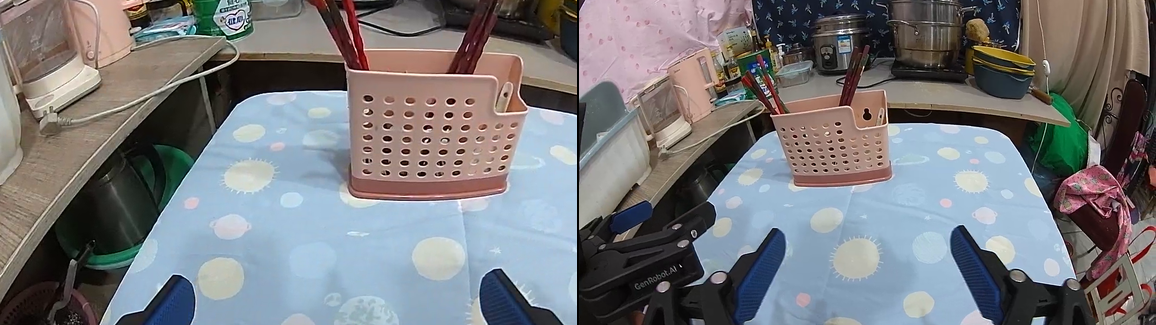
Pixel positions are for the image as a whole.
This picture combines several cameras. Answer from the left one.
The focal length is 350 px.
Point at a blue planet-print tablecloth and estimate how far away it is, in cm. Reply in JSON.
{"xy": [334, 314], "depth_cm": 27.4}
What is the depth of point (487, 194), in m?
0.369
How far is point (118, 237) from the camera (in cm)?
55.0
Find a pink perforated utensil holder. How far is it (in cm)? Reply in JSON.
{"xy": [434, 138], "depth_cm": 32.6}
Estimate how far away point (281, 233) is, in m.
0.344
